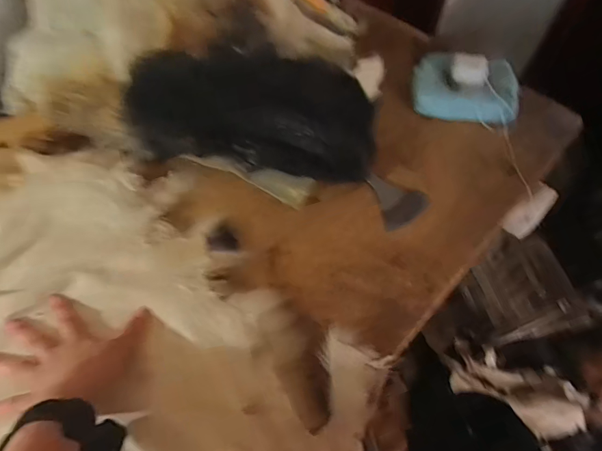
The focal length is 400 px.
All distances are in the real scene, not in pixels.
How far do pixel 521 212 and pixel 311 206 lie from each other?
13.14 inches

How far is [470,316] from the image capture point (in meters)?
1.31

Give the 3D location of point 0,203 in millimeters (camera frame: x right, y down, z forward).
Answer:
(-406, -30, 586)

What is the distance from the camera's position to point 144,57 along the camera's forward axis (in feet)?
1.80

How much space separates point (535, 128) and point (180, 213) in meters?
0.58

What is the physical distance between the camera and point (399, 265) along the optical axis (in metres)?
0.53

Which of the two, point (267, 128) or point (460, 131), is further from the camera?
point (460, 131)

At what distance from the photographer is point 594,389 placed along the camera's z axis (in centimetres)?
124.7

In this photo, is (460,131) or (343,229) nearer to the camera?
(343,229)

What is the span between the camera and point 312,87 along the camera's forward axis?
1.854ft

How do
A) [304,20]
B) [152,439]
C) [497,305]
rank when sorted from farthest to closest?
[497,305] → [304,20] → [152,439]

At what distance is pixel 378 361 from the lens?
0.46m

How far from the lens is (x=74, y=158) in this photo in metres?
0.61

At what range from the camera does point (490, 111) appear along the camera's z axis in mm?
632

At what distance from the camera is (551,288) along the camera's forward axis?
4.056ft

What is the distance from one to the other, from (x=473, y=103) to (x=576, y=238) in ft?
3.87

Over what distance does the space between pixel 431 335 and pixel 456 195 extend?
915mm

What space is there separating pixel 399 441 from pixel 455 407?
20.6 centimetres

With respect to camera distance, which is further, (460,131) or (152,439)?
(460,131)

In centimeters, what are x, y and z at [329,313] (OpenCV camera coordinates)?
(3.6, 11.0, 49.7)

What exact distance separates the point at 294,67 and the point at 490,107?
1.063 feet

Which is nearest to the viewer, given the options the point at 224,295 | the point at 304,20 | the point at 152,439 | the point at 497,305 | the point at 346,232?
the point at 152,439

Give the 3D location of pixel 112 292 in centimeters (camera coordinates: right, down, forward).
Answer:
(-22.7, 8.1, 51.1)
